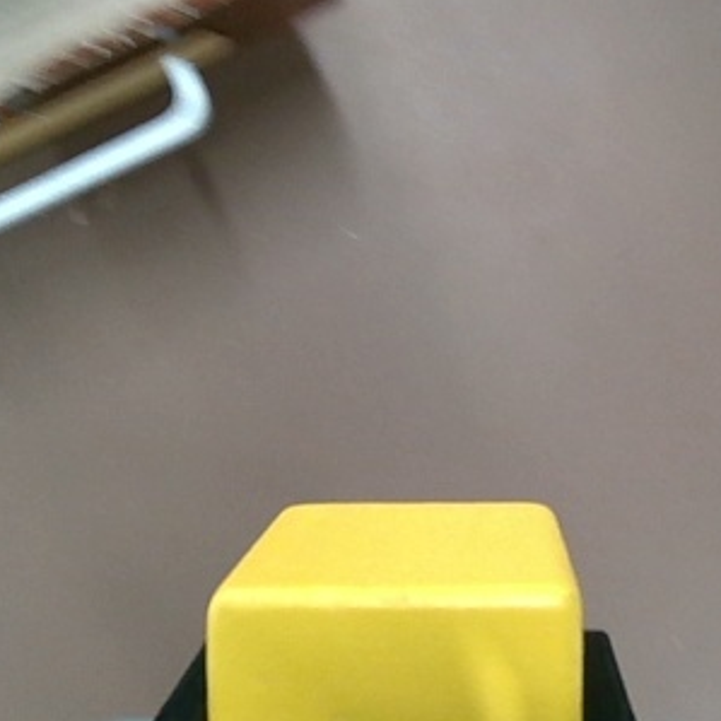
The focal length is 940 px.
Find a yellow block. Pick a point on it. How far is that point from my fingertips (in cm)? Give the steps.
Where the fingertips would meet: at (417, 681), depth ≈ 16.4 cm
Yellow block: at (394, 652), depth ≈ 12.6 cm
Forward = object depth - fingertip depth = 12.6 - 16.4 = -3.8 cm
Right of the fingertips ≈ -0.1 cm
Down from the fingertips ≈ -1.8 cm
Straight-line distance = √(forward² + right² + down²) = √((-3.8)² + (-0.1)² + (-1.8)²) = 4.2 cm
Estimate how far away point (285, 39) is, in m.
0.582
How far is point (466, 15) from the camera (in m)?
0.589
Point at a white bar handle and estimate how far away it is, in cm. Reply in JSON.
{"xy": [170, 131], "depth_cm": 42.9}
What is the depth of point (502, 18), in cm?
59.1
